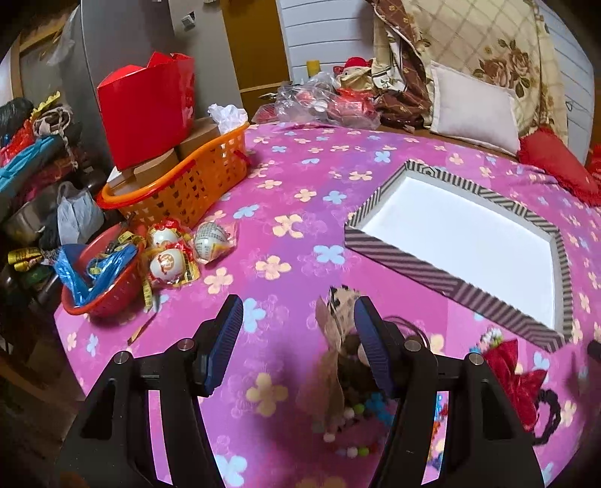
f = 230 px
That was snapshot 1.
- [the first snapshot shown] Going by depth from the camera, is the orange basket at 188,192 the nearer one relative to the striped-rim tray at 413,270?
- No.
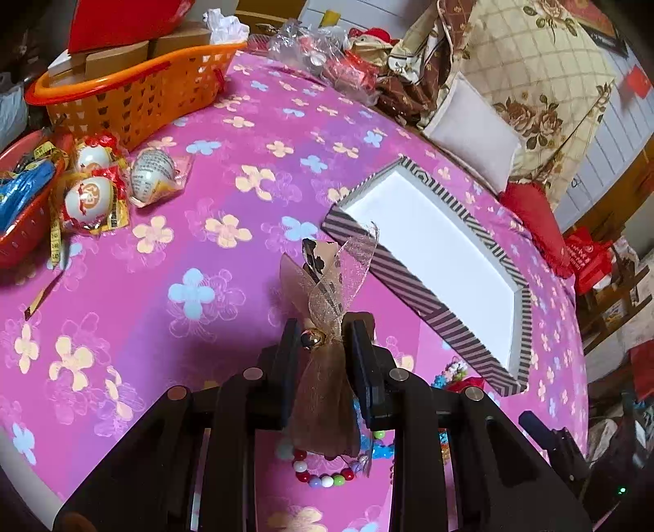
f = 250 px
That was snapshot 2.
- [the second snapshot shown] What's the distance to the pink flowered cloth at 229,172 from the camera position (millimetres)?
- 250 mm.
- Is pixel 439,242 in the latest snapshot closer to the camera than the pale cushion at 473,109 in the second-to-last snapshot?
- Yes.
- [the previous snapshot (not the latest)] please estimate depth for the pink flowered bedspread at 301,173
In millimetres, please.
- 459 mm.
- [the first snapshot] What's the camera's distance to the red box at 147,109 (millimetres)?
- 252 mm.
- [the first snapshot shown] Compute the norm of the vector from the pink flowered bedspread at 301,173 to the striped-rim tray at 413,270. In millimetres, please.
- 313 mm.
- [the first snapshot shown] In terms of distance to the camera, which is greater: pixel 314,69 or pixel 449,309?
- Pixel 314,69.
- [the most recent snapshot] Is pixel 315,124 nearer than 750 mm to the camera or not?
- Yes.
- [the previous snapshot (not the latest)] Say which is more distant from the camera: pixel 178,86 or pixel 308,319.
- Pixel 178,86.
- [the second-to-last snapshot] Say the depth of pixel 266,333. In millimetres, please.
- 225 mm.
